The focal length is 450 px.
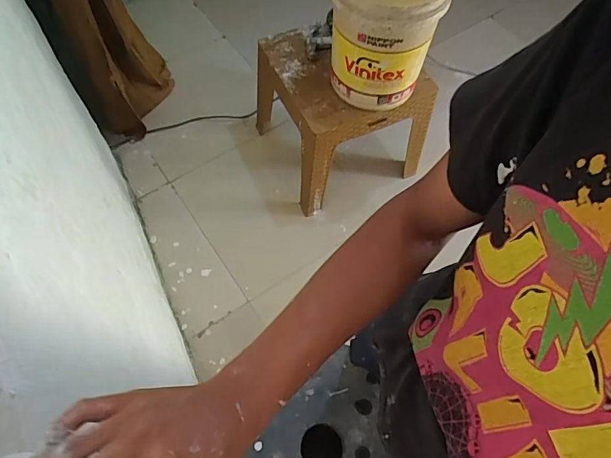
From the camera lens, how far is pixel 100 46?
1.510 m

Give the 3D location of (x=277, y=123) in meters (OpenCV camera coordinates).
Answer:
(-0.114, -0.432, 1.835)

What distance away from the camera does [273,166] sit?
5.978ft

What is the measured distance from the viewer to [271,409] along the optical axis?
357 millimetres

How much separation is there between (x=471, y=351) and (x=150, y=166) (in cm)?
165.1

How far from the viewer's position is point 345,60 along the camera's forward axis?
125.1cm

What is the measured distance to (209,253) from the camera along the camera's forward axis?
5.427 ft

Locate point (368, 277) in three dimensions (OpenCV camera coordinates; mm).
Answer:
(59, 45, 421)

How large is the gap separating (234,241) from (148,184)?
409 millimetres

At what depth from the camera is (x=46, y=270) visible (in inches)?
22.20

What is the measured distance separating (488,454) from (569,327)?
14.4cm

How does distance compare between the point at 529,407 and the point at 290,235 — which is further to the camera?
the point at 290,235

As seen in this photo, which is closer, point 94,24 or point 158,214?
point 94,24

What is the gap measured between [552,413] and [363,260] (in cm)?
19.9

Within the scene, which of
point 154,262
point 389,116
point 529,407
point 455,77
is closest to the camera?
point 529,407

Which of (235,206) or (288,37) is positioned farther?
(235,206)

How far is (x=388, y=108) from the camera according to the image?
4.537ft

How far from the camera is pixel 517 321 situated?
0.941 feet

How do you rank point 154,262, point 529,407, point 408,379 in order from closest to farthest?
1. point 529,407
2. point 408,379
3. point 154,262

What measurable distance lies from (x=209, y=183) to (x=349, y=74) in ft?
2.481

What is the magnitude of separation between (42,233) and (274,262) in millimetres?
1073

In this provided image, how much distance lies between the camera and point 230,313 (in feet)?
5.177

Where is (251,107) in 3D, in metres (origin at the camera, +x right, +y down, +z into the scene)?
(-0.261, -0.587, 2.169)
